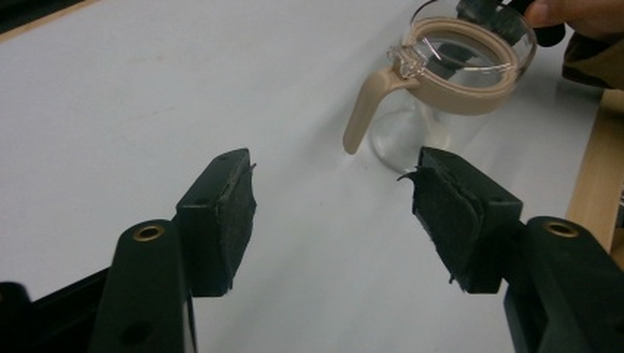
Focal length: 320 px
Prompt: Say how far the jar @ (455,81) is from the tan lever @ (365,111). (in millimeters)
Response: Looks like 56 millimeters.

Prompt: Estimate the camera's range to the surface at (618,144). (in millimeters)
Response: Approximately 316 millimeters.

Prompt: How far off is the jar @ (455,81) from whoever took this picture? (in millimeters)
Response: Maybe 190 millimeters.

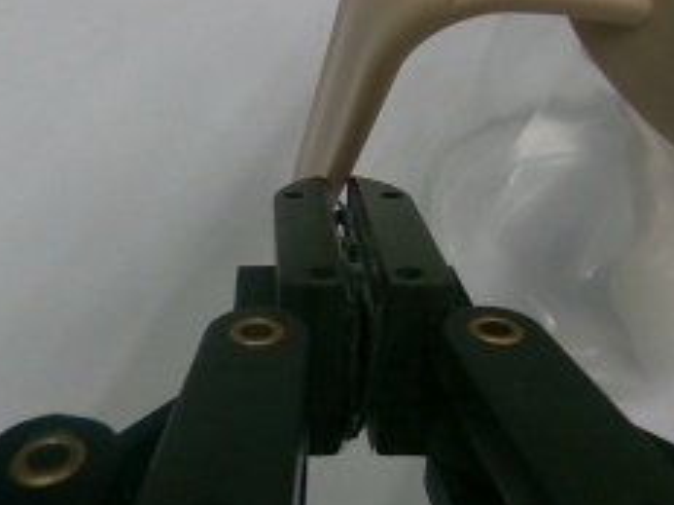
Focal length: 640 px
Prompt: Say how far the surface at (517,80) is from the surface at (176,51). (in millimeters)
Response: Looks like 94 millimeters.

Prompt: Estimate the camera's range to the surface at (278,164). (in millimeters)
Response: Approximately 157 millimeters.

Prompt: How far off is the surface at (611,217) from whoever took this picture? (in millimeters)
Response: Maybe 165 millimeters.

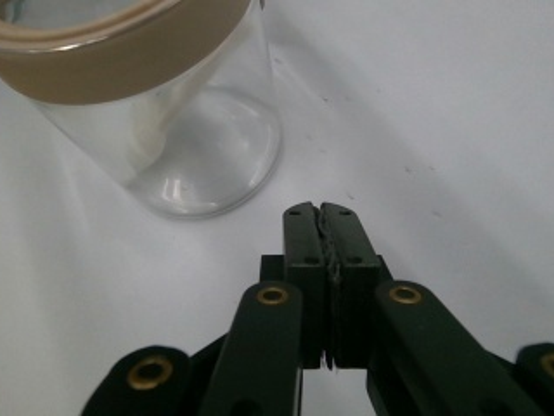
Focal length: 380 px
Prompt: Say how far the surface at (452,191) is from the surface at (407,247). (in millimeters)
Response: Looks like 31 millimeters.

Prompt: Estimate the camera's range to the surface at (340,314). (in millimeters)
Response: Approximately 75 millimeters.

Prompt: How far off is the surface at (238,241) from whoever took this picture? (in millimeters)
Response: Maybe 155 millimeters.

